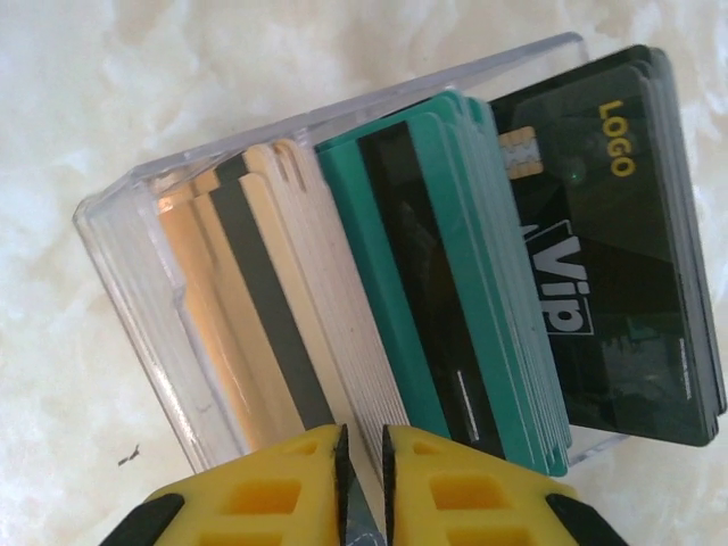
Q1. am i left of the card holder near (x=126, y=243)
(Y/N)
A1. N

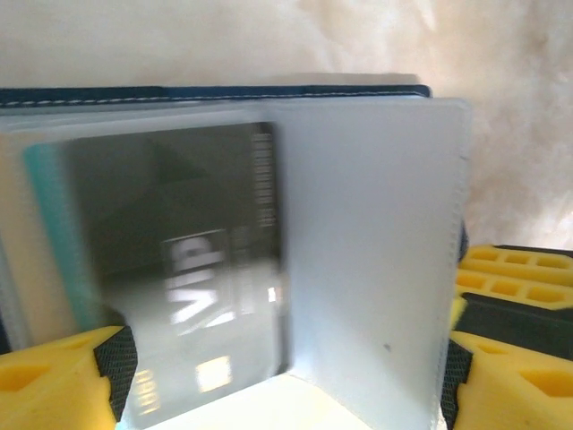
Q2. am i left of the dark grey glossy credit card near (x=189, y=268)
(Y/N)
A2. N

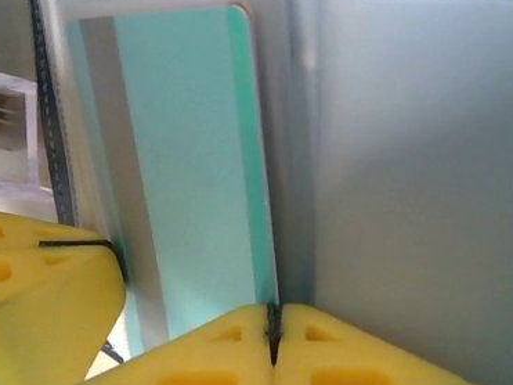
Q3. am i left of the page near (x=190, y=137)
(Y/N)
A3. N

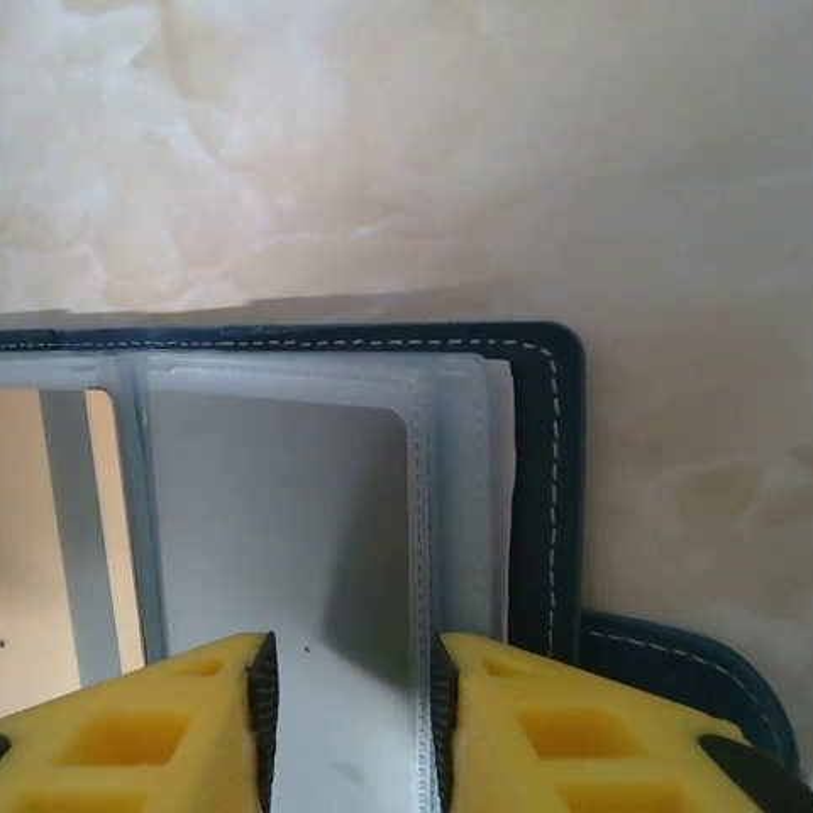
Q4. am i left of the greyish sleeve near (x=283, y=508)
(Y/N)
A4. N

